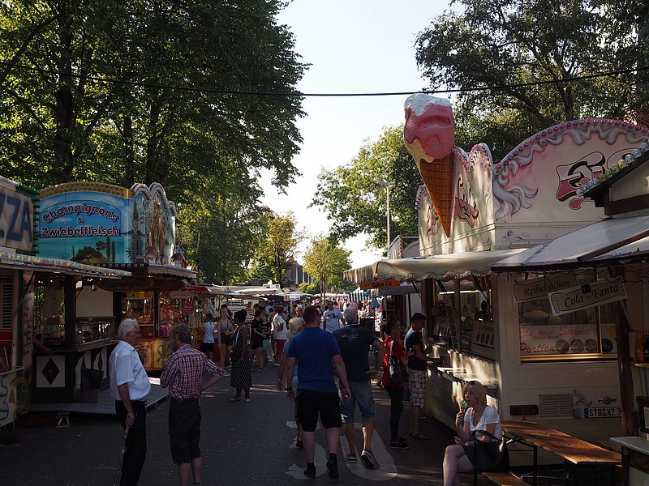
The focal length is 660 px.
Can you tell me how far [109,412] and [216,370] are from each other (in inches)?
212

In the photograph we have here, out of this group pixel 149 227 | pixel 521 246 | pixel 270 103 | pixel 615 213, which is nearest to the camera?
pixel 615 213

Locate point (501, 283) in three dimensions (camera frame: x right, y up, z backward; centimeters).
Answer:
(231, -53, -863)

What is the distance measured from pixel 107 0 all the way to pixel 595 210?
15.3 meters

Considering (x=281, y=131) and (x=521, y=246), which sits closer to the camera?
(x=521, y=246)

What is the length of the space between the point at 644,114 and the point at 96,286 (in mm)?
18171

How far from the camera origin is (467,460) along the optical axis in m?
6.25

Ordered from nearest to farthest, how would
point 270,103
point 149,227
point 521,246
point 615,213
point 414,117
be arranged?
point 615,213
point 521,246
point 414,117
point 149,227
point 270,103

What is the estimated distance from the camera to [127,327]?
6.66m

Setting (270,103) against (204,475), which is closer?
(204,475)

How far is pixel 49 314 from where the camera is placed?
17703 mm

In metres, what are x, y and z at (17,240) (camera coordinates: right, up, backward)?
(-5.52, 0.04, -11.92)

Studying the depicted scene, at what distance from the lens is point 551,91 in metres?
27.3

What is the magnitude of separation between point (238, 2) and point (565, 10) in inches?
497

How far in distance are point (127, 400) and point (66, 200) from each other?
38.0 feet

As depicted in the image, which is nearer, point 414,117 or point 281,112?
point 414,117

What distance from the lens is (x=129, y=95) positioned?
21.4 meters

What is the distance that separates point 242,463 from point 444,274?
3516mm

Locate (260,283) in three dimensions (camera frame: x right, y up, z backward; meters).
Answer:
(-7.19, -4.48, -73.94)

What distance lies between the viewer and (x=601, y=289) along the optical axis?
19.8 feet

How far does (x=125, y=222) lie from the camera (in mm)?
16734

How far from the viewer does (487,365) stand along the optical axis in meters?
9.01

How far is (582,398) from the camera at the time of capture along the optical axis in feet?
27.8
